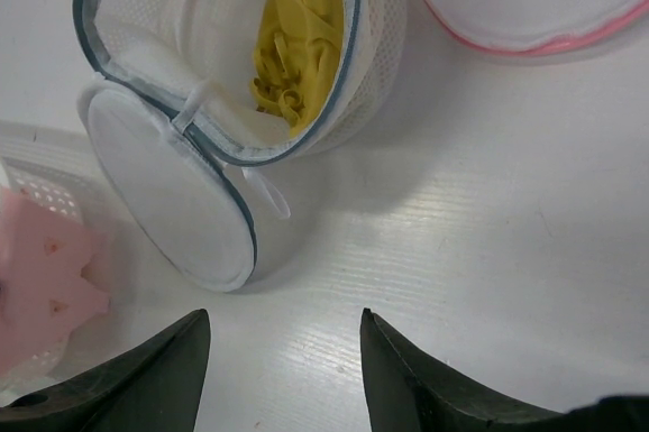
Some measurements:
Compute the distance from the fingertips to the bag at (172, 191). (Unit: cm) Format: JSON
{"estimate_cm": 16.8}
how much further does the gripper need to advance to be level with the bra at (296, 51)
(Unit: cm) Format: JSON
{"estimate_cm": 20.6}
